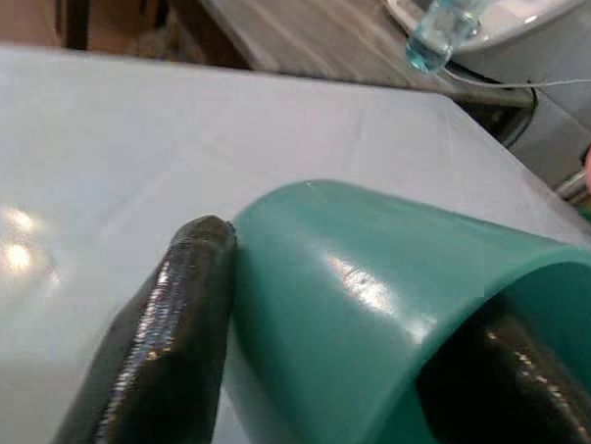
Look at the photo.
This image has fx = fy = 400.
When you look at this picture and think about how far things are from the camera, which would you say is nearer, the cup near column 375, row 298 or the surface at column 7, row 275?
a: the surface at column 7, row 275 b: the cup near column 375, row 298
b: the cup near column 375, row 298
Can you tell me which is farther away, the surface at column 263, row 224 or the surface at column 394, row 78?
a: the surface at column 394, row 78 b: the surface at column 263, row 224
a: the surface at column 394, row 78
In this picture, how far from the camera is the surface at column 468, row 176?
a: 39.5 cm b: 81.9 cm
a: 39.5 cm
